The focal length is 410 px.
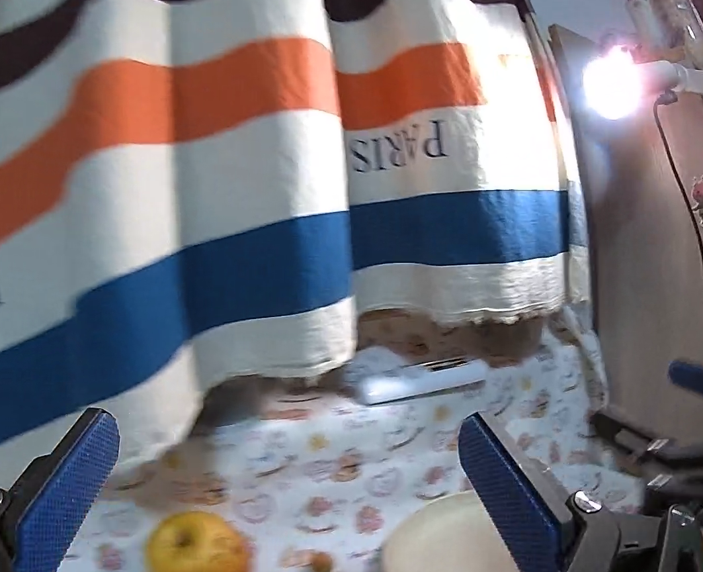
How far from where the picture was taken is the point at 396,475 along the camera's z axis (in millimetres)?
385

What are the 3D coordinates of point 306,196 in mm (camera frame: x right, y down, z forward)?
(-30, -61, 274)

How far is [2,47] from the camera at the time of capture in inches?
7.73

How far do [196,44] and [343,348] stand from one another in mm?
261

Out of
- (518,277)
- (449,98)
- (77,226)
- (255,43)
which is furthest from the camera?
(518,277)

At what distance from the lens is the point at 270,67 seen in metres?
0.262

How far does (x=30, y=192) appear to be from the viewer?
0.216m

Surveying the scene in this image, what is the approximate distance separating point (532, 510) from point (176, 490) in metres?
0.334

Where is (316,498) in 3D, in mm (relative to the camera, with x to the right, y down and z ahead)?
(-28, 206, 355)

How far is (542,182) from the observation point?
358 mm

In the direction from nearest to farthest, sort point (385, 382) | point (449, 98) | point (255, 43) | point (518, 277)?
point (255, 43) < point (449, 98) < point (518, 277) < point (385, 382)

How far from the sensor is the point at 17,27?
0.649 ft

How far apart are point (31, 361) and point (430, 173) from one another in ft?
1.171

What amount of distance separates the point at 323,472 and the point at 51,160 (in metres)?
0.351

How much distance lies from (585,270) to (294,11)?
364mm

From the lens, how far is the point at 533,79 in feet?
1.153

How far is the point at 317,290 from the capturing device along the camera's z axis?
0.280 metres

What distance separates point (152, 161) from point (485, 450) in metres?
0.251

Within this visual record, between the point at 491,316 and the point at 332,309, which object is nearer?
the point at 332,309

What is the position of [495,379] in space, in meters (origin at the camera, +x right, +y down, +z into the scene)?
(0.163, 0.101, 0.425)

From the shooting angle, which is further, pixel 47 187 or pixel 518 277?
pixel 518 277

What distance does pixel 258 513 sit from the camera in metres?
0.336

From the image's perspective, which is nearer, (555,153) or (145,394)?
(145,394)
